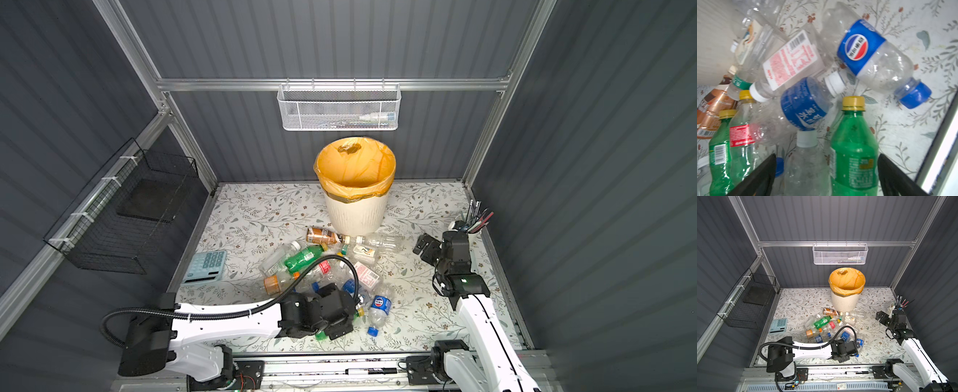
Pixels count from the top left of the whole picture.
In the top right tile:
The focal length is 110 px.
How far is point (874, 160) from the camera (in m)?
0.120
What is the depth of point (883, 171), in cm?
8.5
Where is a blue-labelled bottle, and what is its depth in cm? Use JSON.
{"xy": [873, 57], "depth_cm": 12.5}
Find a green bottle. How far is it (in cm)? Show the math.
Pixel: (854, 149)
Edges: (830, 146), (878, 146)
Size in pixels = 878 − 830 = 48 px
Actual size ≈ 5.6 cm
Depth = focal length × actual size ÷ size in pixels = 110 × 5.6 ÷ 48 = 12.8 cm
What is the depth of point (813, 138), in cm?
16.0
